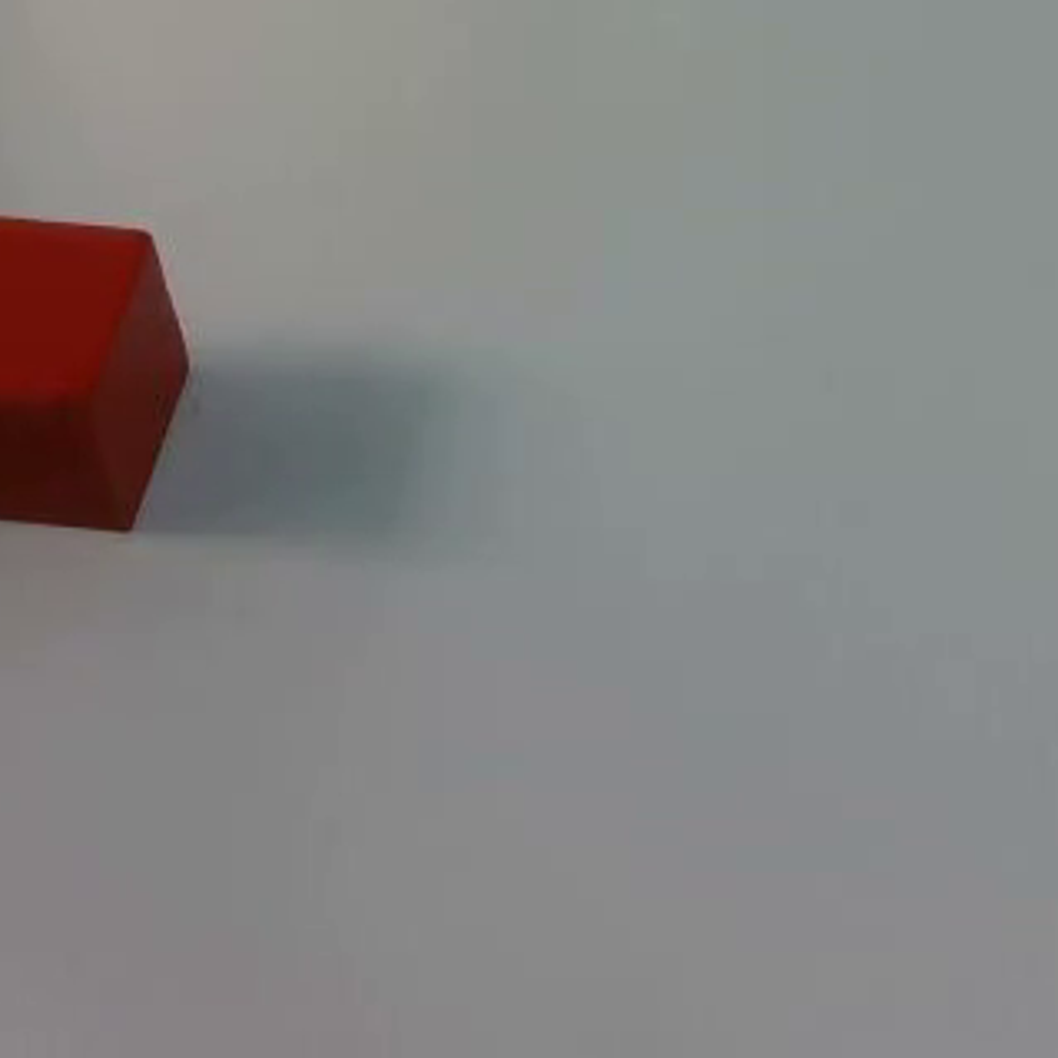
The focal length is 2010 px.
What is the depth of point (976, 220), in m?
0.516
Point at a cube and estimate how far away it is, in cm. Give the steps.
Pixel: (24, 369)
Opposite edges: (10, 518), (40, 221)
Size in the image = sqrt((40 - 10)^2 + (518 - 221)^2) = 299 px
True size ≈ 6.7 cm
Depth = focal length * true size / size in the image = 2010 * 6.7 / 299 = 45.0 cm
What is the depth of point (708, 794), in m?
0.412
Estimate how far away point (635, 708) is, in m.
0.425
